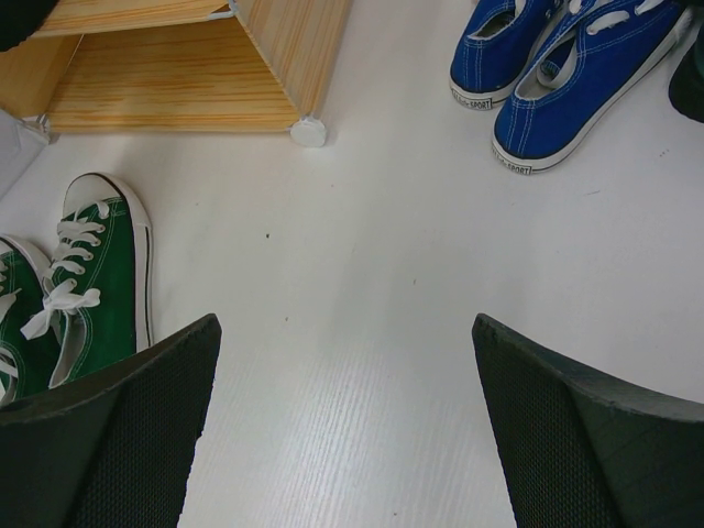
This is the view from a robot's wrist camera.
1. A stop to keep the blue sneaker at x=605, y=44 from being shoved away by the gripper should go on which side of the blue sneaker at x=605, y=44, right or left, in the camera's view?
right
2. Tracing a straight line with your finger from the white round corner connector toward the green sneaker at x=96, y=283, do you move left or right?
left
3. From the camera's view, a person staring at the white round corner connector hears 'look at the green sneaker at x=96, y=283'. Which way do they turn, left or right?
left
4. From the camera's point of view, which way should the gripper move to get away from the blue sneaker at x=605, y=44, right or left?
left
